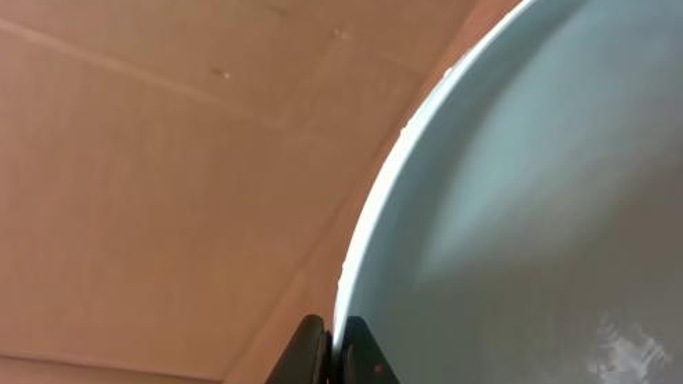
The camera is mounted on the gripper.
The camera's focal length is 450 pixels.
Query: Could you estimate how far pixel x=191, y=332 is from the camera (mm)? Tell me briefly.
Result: Close to 884 mm.
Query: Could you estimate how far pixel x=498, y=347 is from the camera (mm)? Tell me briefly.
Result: Close to 127 mm.
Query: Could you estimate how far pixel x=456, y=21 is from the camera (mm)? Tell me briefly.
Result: Close to 530 mm.
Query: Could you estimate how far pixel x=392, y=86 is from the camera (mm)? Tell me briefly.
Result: Close to 578 mm.
